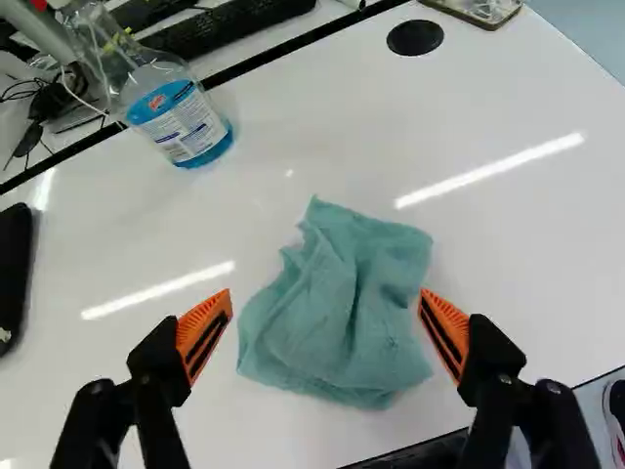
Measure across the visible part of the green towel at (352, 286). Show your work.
True size ≈ 19.8 cm
Opposite edges: (319, 396), (373, 219)
Apparent size = √((373 - 319)² + (396 - 219)²) = 185 px
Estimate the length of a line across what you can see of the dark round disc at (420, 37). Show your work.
True size ≈ 8.9 cm
Opposite edges: (387, 37), (442, 37)
Apparent size = 442 - 387 = 55 px
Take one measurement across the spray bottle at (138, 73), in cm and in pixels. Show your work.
True size ≈ 8.8 cm
Opposite edges: (110, 108), (157, 51)
Apparent size = √((157 - 110)² + (108 - 51)²) = 74 px
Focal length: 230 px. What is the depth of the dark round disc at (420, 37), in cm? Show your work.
Depth = focal length · true size / apparent size = 230 · 8.9 / 55 = 37.2 cm
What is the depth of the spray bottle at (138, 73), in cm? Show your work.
Depth = focal length · true size / apparent size = 230 · 8.8 / 74 = 27.4 cm
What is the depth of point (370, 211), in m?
0.299
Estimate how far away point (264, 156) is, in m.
0.361
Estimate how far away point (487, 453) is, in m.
0.077
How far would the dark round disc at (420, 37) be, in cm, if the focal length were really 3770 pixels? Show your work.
Depth = focal length · true size / apparent size = 3770 · 8.9 / 55 = 610.1 cm
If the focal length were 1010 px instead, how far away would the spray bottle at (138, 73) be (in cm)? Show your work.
Depth = focal length · true size / apparent size = 1010 · 8.8 / 74 = 120.1 cm
